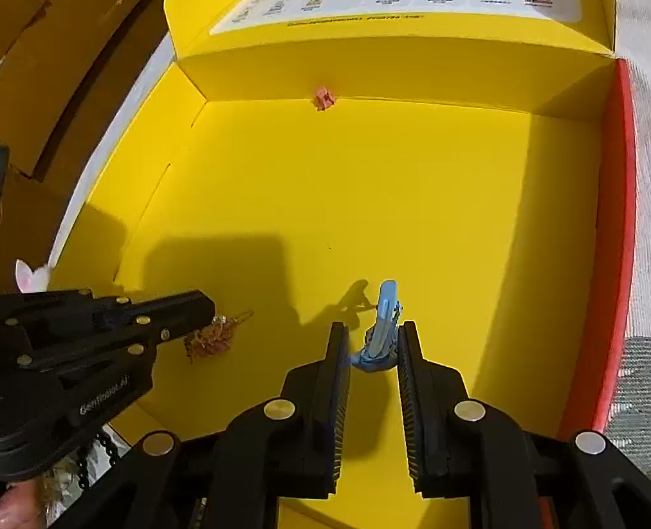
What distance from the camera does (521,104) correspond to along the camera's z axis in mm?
198

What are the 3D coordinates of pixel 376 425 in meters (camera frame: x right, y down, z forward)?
(0.022, 0.075, 0.172)

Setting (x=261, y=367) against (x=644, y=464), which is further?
(x=261, y=367)

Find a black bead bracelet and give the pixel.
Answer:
(95, 457)

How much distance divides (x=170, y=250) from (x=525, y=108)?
253mm

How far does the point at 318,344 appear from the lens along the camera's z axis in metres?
0.20

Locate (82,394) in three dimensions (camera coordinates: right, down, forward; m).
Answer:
(-0.078, 0.042, 0.105)

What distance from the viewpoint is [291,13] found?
0.25 metres

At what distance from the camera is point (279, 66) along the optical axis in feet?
0.84

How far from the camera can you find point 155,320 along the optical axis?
0.18 metres

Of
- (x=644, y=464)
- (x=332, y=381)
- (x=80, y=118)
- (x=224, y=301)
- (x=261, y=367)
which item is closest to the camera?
(x=332, y=381)

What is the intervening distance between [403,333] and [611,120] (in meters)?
0.15

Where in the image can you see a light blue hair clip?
(383, 325)

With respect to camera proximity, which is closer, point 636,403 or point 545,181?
point 636,403

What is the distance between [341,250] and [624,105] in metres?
0.16

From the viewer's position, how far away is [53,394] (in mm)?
99

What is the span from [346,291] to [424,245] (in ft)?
0.15

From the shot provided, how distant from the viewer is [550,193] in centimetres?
17.9

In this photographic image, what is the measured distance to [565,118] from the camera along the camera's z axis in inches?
7.43
